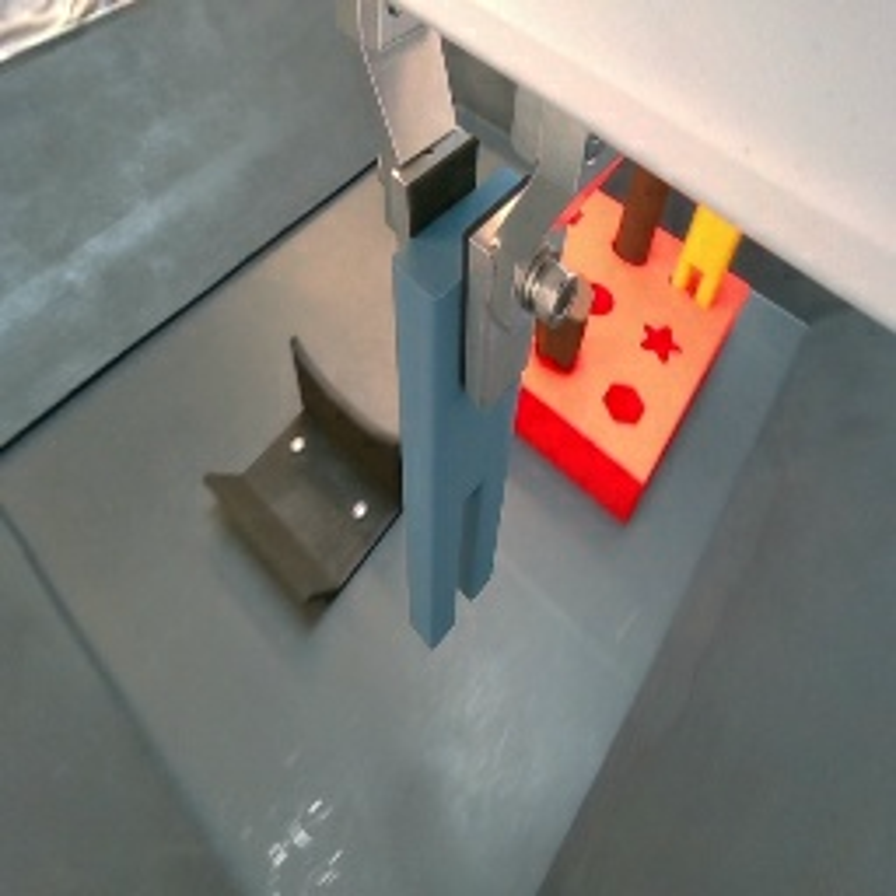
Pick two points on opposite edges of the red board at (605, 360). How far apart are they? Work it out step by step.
Real size ~ 22.8 cm
Endpoints: (552, 459), (670, 240)
Size in pixels = sqrt((670 - 552)**2 + (459 - 240)**2) = 249 px
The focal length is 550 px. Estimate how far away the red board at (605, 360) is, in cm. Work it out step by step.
Distance = focal length * real size / size in pixels = 550 * 22.8 / 249 = 50.4 cm
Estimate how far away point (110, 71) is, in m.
0.524
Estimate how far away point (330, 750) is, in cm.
37.6
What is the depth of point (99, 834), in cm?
31.2
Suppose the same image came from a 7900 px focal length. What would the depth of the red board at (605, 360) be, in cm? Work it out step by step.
Distance = focal length * real size / size in pixels = 7900 * 22.8 / 249 = 723.4 cm
